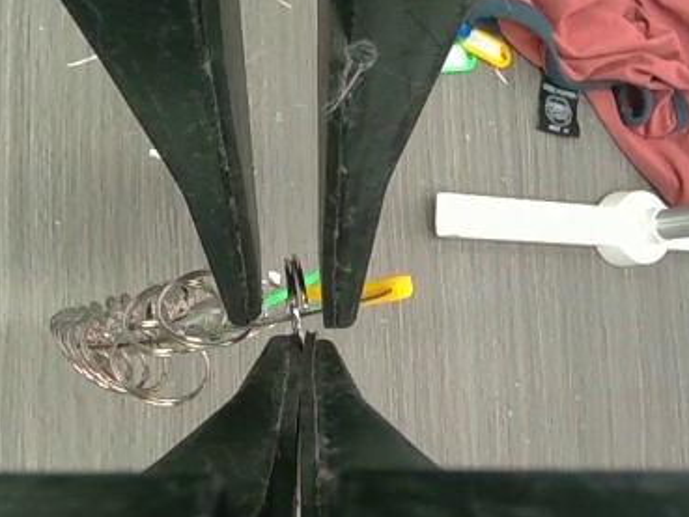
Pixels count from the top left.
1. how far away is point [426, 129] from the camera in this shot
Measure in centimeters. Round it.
Around 53 centimeters.
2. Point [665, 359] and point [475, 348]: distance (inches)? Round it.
About 7 inches apart.
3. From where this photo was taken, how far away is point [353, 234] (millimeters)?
It's 122 millimeters away.
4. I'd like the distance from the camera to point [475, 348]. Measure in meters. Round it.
Its depth is about 0.53 meters.
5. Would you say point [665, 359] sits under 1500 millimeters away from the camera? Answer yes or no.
yes
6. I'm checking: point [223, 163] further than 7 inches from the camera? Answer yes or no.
no
